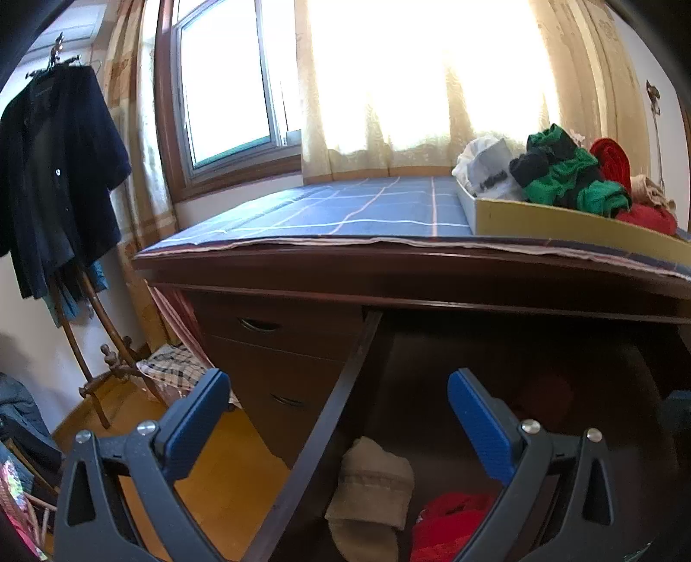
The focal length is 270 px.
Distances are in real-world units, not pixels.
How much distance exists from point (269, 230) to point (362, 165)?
54.6cm

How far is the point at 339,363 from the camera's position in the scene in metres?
0.33

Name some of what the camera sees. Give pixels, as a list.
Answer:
- yellow tray (562, 221)
- stand (99, 308)
- blue checked desk cloth (346, 208)

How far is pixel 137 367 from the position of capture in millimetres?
841

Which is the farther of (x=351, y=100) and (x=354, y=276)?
(x=351, y=100)

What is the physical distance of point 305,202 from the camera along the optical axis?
415 mm

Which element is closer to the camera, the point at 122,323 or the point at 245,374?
the point at 245,374

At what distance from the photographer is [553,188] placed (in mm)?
163

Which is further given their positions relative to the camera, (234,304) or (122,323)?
(122,323)

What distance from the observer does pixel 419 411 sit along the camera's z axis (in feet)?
0.74

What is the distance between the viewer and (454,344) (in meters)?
0.30

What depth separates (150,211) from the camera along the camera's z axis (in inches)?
38.53

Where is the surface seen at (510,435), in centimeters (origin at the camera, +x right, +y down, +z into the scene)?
(5.5, 4.4, 6.2)

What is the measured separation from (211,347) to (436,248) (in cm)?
42.1

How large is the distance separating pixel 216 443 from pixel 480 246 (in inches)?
40.17

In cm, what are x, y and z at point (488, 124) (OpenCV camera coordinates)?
(39.3, -44.8, 50.3)

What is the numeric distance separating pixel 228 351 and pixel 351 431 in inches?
12.64

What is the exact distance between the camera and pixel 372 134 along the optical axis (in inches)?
24.96
